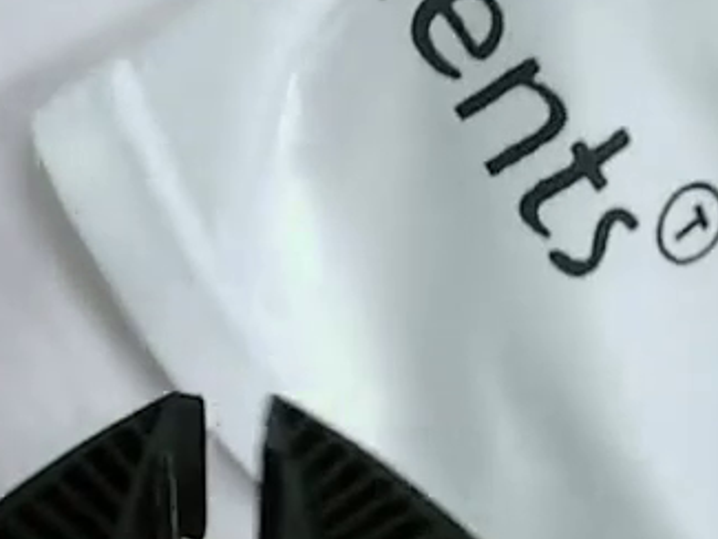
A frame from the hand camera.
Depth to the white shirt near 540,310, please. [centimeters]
That's 17.4 centimeters.
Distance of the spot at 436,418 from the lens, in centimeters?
Estimated at 18.0 centimeters.
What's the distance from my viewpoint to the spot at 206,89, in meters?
Roughly 0.158 meters from the viewpoint.
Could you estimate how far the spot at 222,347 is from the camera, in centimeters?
Maybe 17.3 centimeters.
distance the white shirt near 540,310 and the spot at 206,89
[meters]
About 0.068 meters, straight-line.
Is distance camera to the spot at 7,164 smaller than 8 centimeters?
no
